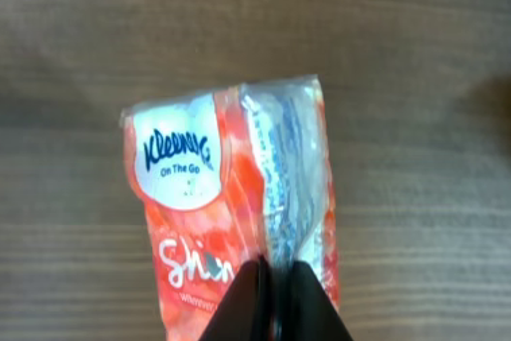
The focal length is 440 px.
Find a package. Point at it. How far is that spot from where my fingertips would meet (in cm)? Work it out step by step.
Where the fingertips would meet: pixel (276, 282), depth ≈ 9.5 cm
Package: pixel (225, 147), depth ≈ 9.7 cm
Ahead = object depth - fingertip depth = 9.7 - 9.5 = 0.2 cm
Right of the fingertips ≈ -1.1 cm
Down from the fingertips ≈ -2.9 cm
Distance = √(ahead² + right² + down²) = √(0.2² + (-1.1)² + (-2.9)²) = 3.1 cm
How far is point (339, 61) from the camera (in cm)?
18.6
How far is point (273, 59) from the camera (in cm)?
18.3
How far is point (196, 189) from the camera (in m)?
0.104
